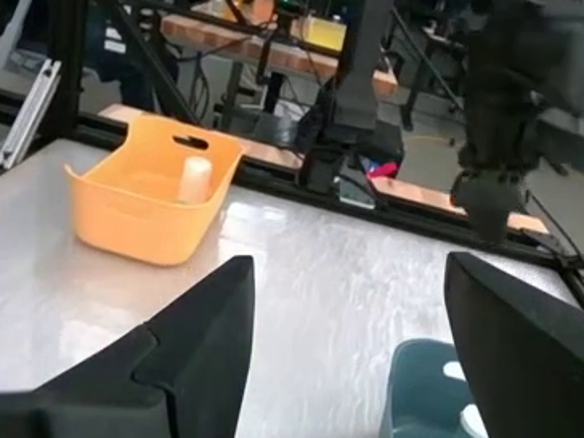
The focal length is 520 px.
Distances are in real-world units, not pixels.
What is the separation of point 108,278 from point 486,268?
0.446m

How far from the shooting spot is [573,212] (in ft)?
11.196

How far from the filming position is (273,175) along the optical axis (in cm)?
76.1

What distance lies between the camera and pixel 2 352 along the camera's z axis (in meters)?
0.390

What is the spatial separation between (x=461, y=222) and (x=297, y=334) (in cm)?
39.2

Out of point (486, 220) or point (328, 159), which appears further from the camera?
point (328, 159)

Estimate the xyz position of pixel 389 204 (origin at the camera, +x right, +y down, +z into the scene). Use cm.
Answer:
(14.3, -2.2, 76.1)

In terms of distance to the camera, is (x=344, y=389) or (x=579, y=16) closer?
(x=579, y=16)

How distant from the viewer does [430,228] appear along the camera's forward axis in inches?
28.77

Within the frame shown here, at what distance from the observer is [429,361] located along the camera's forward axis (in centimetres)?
39.2

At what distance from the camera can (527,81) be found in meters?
0.380

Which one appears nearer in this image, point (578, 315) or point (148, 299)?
point (578, 315)

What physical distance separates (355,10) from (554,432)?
624 mm

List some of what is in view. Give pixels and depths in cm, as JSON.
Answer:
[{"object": "bottle", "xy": [190, 178], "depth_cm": 60.5}]

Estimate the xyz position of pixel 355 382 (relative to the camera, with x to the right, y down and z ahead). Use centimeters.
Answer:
(5.5, 13.9, 44.9)

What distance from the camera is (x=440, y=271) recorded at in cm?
65.3

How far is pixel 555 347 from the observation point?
6.8 cm

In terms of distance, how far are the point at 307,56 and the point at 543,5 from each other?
1.306 metres
